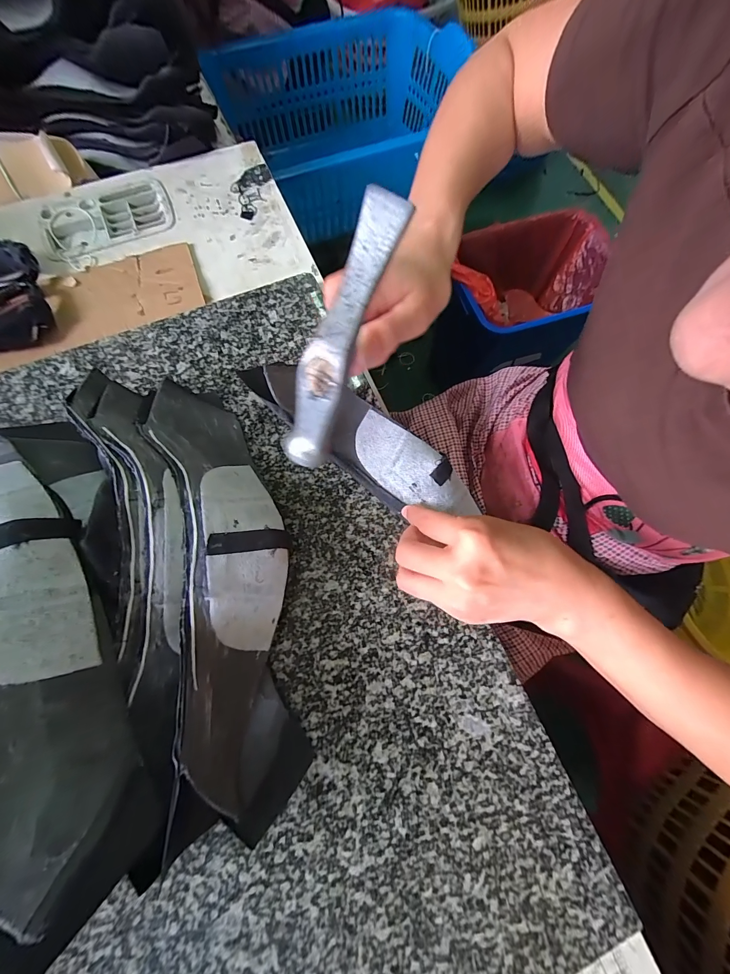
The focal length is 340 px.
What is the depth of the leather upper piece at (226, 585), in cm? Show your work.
Endpoints: (208, 397), (253, 847)
Actual size ≈ 33.7 cm
Apparent size = √((253 - 208)² + (847 - 397)²) = 452 px
Depth = focal length · actual size / apparent size = 340 · 33.7 / 452 = 25.3 cm
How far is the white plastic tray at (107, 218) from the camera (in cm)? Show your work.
Endpoints: (48, 243), (166, 191)
Actual size ≈ 15.5 cm
Apparent size = √((166 - 48)² + (243 - 191)²) = 129 px
Depth = focal length · actual size / apparent size = 340 · 15.5 / 129 = 40.9 cm
